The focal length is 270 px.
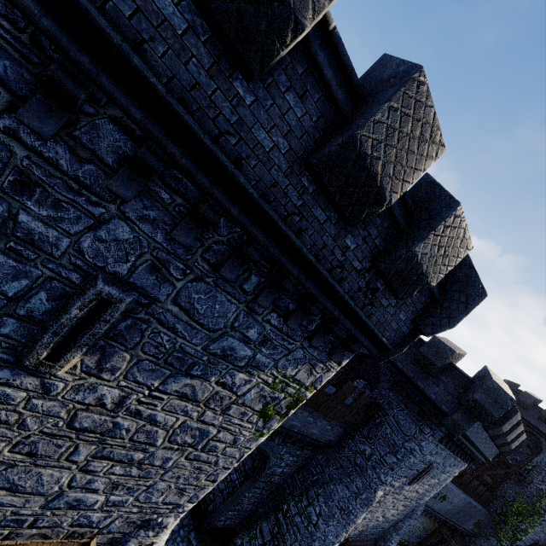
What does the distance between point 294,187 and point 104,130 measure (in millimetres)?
2543

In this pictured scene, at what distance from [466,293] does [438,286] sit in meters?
0.67

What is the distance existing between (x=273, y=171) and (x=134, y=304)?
307cm

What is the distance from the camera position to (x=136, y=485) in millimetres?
6629

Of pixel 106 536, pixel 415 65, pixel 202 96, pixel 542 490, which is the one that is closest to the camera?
pixel 202 96

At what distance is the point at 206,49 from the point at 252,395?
6617 millimetres

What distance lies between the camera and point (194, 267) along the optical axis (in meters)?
4.61

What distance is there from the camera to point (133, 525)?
733 centimetres

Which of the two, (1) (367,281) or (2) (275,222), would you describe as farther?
(1) (367,281)

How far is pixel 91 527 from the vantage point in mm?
6719

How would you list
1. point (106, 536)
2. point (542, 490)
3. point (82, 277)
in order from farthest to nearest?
point (542, 490), point (106, 536), point (82, 277)

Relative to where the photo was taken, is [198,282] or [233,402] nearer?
[198,282]

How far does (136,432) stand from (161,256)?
4.13 m

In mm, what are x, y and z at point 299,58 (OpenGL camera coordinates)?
(318, 2623, -3338)

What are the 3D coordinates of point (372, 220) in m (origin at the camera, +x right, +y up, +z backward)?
(1.81, 0.95, -4.96)

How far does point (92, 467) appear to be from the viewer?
19.0 ft

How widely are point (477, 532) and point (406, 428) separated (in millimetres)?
27821

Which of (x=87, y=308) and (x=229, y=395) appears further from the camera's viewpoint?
(x=229, y=395)

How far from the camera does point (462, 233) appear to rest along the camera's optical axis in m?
5.30

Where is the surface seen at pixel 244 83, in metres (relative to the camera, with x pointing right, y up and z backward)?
(-0.34, 2.25, -3.24)

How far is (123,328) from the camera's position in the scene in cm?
462

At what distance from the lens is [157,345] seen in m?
5.04

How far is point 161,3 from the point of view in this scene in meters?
2.68
